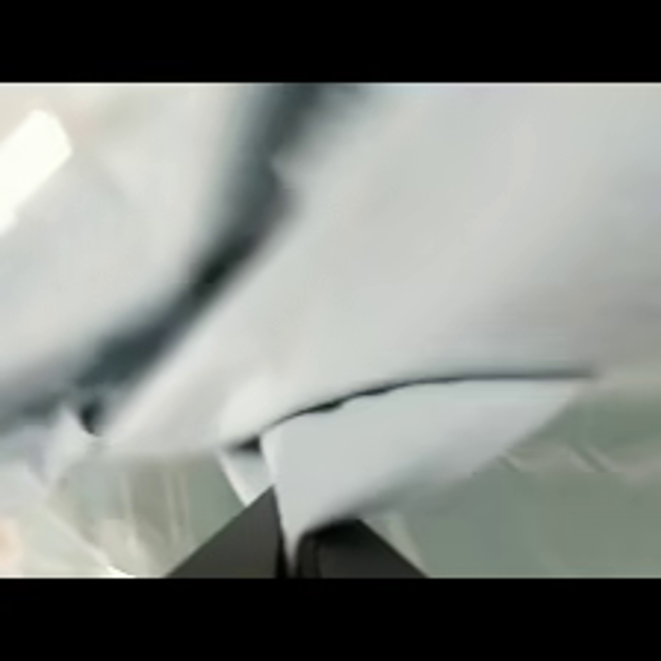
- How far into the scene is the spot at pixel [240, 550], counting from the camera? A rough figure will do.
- I'd say 6 in.
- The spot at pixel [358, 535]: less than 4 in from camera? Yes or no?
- No.
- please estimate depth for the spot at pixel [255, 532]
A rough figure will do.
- Roughly 6 in from the viewpoint.
